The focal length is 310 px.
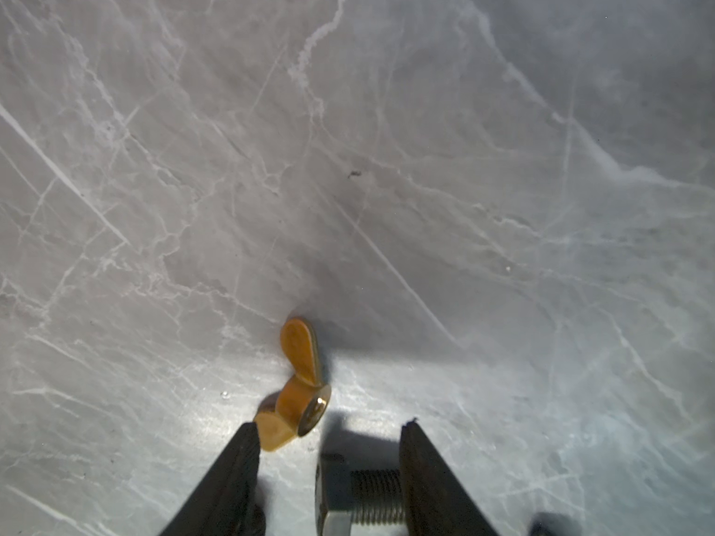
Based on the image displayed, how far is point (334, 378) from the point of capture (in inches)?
4.75

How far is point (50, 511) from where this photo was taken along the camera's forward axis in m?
0.123

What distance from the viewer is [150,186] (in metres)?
0.105

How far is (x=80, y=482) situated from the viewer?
122 mm

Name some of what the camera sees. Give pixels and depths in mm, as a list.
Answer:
- brass wing nut (299, 400): 111 mm
- short bolt (357, 492): 110 mm

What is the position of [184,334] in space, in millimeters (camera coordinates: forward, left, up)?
(114, 66, -23)

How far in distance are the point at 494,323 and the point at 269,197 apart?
0.092 metres

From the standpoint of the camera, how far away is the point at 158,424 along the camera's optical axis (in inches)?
4.71

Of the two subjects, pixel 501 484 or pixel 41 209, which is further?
pixel 501 484

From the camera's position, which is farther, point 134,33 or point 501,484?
point 501,484

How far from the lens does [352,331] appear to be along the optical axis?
118mm

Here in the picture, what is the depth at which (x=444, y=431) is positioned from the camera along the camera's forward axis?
5.00 inches

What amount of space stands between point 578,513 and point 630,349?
0.067 metres

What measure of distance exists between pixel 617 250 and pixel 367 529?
5.45 inches

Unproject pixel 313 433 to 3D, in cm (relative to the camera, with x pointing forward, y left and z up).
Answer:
(12.4, 1.8, -6.1)

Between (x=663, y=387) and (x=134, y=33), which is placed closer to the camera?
(x=134, y=33)

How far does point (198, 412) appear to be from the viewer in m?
0.120

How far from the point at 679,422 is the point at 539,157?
11.1 centimetres
